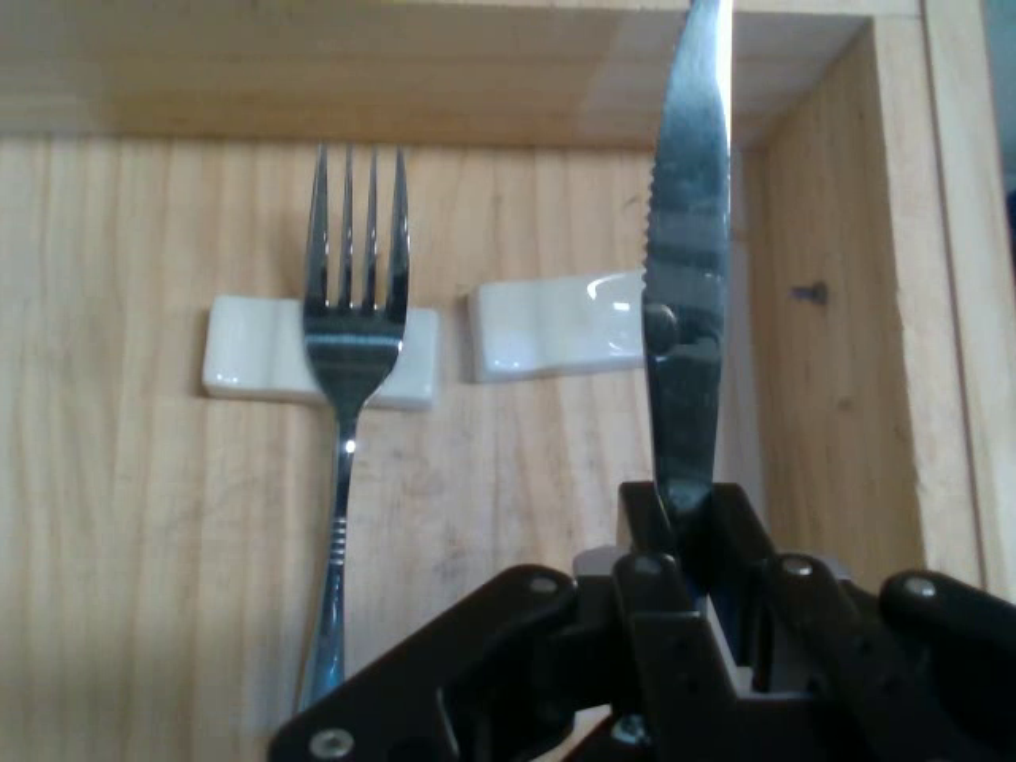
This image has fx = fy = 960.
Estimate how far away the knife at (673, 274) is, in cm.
16.2
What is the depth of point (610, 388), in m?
0.331
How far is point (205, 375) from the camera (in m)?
0.303
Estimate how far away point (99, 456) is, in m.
0.311
